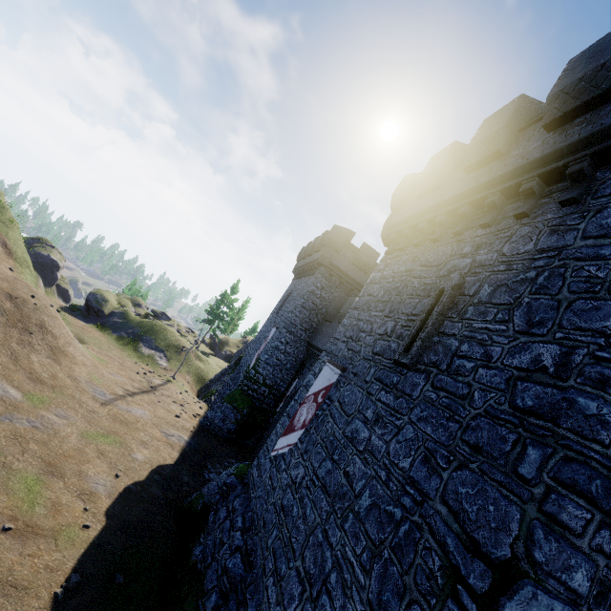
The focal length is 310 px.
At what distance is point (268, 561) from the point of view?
7.51 m

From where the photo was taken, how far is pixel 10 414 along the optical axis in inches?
451

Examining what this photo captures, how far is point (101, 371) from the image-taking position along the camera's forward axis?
19828mm

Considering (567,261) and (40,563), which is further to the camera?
(40,563)

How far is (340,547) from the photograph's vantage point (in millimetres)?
5855

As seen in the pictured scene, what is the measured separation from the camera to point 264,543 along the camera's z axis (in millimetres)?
8109

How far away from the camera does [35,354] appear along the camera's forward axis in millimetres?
15484

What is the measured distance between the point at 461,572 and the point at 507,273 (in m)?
5.21

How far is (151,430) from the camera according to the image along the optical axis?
1612cm

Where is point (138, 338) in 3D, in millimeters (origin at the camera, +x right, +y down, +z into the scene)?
(-16888, 3339, 30969)

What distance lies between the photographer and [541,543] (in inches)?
138

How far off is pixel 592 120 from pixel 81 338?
31726 mm

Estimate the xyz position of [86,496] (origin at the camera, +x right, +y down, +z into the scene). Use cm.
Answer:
(-727, 635, 1014)

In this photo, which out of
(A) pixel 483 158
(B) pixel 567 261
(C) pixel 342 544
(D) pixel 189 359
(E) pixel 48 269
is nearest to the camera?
(B) pixel 567 261

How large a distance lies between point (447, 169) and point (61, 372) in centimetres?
2032

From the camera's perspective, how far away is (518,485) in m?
3.95

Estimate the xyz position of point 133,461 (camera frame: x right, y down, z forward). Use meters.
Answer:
(-7.39, 6.69, 13.10)

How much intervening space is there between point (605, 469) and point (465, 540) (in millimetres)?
1918

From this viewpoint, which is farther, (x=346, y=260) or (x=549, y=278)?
(x=346, y=260)

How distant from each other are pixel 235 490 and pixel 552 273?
11.6m

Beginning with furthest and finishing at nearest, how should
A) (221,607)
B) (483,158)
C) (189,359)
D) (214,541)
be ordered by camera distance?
(189,359) → (214,541) → (483,158) → (221,607)

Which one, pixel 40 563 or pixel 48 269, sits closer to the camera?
pixel 40 563

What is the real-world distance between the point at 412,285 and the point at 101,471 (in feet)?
43.3
